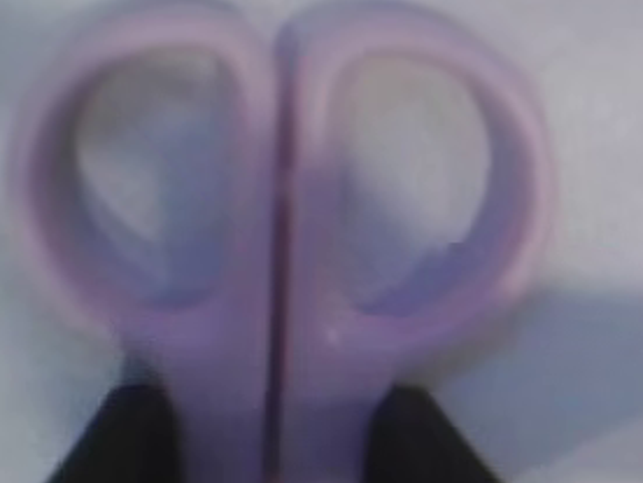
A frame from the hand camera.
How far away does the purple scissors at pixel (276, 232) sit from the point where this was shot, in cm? 10.9 cm
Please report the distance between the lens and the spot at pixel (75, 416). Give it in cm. 11.7 cm
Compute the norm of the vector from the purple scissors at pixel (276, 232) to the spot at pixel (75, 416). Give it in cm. 2.9 cm
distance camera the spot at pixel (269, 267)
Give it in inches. 4.3 in
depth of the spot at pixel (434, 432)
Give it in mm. 108 mm
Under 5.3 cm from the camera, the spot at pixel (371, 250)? no
